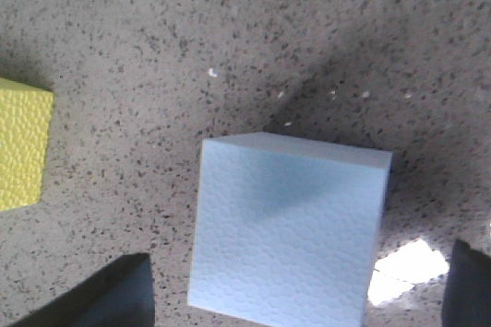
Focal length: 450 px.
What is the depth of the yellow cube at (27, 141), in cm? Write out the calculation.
Actual span ≈ 6.1 cm
Endpoints: (27, 85), (27, 204)
Span in pixels = 204 - 85 = 119 px
Depth = focal length · actual span / span in pixels = 450 · 6.1 / 119 = 23.1 cm
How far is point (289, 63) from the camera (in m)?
0.199
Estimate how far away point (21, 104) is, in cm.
21.3
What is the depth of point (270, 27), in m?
0.199
